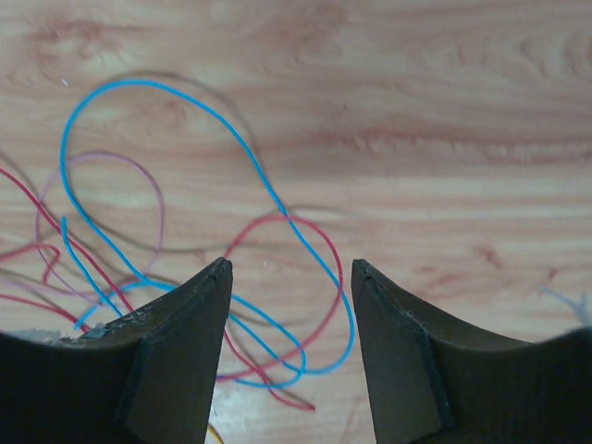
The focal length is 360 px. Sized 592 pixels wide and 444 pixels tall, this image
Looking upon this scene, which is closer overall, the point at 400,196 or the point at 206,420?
the point at 206,420

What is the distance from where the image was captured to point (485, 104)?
19.0cm

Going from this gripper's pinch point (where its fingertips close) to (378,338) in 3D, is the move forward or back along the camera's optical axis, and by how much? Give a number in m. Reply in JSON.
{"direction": "back", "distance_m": 0.044}

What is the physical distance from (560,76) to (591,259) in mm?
105

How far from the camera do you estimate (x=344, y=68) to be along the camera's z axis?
0.18 m

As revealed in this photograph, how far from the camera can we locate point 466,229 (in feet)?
0.66

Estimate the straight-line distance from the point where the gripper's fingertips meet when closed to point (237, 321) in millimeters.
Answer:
68

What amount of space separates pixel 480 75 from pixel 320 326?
0.526ft

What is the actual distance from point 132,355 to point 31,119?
0.17 m

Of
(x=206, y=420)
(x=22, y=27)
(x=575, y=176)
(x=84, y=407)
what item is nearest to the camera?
(x=84, y=407)

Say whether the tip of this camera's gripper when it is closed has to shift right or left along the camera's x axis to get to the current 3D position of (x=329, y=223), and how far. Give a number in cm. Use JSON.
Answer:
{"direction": "right", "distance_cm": 2.6}

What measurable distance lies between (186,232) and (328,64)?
0.12 metres

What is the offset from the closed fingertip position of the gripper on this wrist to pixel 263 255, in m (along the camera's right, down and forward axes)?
(-0.010, 0.000, 0.047)

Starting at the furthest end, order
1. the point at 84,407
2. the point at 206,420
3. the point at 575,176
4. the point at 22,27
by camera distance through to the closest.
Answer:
the point at 575,176 > the point at 22,27 > the point at 206,420 > the point at 84,407

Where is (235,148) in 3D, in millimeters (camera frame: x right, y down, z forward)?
(-30, -37, 187)

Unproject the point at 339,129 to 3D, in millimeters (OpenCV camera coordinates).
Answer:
(24, -47, 188)

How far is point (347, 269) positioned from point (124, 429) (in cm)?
14.9

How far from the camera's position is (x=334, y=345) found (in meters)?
0.21

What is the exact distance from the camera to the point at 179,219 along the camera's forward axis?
0.626 ft

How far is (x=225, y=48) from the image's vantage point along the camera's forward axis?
17.9cm

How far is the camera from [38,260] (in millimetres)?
190

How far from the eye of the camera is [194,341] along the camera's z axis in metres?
0.10

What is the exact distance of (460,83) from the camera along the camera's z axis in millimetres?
187

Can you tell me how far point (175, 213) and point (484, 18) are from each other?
0.19 m

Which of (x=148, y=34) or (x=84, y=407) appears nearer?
(x=84, y=407)

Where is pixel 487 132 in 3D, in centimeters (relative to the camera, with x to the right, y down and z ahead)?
(10.4, -4.7, 19.2)

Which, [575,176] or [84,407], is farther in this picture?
[575,176]
